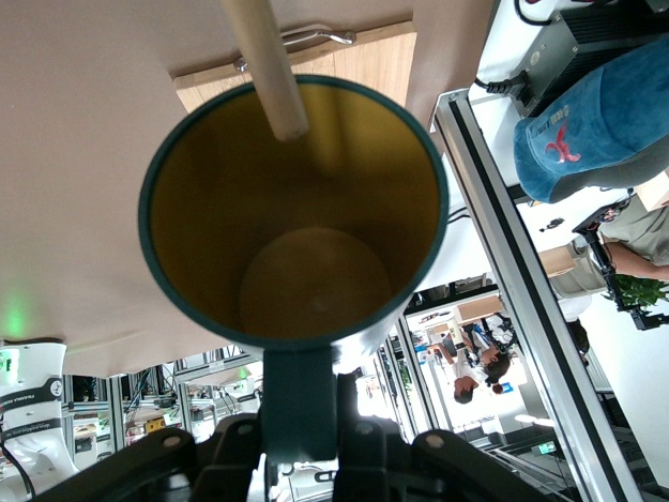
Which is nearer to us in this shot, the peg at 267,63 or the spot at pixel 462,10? Pretty sure it's the peg at 267,63.
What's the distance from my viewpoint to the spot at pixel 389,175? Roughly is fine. I'd say 15 centimeters.
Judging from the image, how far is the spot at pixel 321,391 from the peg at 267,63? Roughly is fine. That's roughly 8 centimeters.
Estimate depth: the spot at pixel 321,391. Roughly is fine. I'd estimate 11 centimeters.
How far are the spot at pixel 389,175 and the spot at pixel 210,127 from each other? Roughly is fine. Looks like 6 centimeters.
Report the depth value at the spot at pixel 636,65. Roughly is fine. Close to 41 centimeters.
